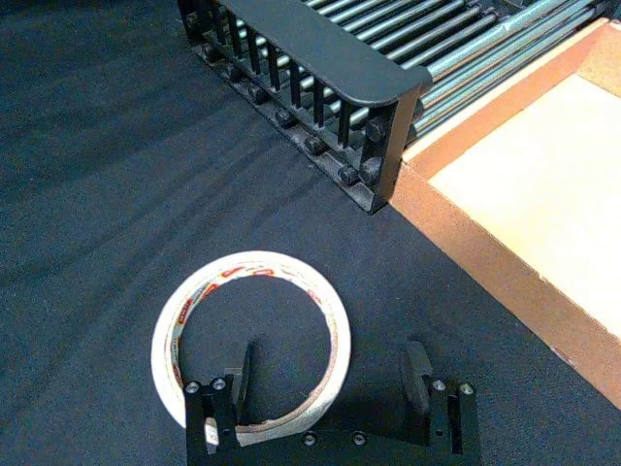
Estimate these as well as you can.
the white tape @ column 194, row 300 depth estimate: 192 mm.
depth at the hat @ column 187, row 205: No hat visible.
spatial distance the spot at pixel column 435, row 154 to the spot at pixel column 230, row 90: 160 mm.
